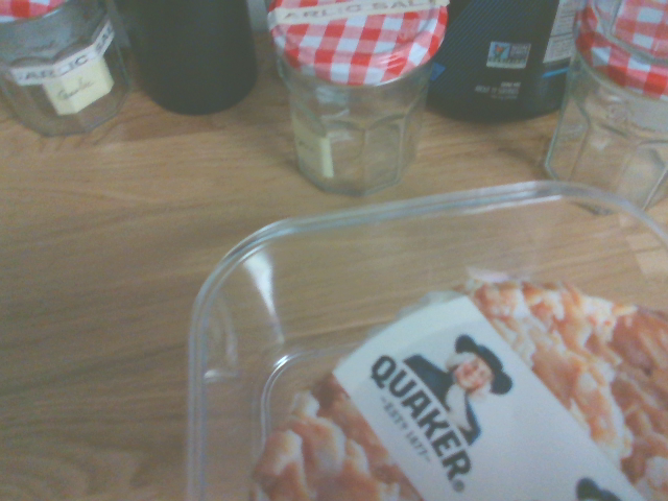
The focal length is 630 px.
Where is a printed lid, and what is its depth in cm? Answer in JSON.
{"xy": [349, 42], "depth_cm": 30.3}
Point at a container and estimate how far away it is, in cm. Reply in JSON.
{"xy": [609, 145], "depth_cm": 33.3}
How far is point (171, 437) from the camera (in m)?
0.30
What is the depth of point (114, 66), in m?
0.40
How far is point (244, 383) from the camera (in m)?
0.31
